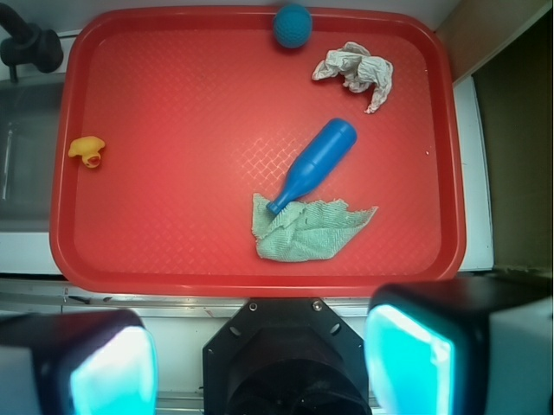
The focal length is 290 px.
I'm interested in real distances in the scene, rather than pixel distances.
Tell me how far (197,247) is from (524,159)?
315 mm

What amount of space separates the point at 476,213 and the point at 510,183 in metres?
0.043

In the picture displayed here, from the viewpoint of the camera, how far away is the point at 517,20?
19.2cm

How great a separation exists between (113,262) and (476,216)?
368mm

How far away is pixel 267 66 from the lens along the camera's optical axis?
28.8 cm

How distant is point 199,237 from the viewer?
27.6 centimetres

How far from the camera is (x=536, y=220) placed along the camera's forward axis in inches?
9.10

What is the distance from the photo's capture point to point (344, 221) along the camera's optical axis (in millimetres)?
273

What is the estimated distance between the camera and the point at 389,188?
0.281 metres

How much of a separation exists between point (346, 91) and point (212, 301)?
248mm

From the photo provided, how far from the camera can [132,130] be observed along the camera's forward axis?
0.283 metres

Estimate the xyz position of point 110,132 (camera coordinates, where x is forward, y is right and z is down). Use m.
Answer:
(0.282, -0.155, -0.080)

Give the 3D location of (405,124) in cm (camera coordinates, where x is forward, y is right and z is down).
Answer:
(28.6, 14.6, -9.0)

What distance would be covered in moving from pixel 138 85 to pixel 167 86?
0.099 ft

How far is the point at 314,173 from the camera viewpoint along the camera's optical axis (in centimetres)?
25.5

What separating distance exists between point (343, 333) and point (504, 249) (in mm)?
187

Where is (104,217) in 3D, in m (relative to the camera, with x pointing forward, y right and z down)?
(0.277, -0.157, 0.006)

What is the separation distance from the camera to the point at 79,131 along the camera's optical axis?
0.281 meters
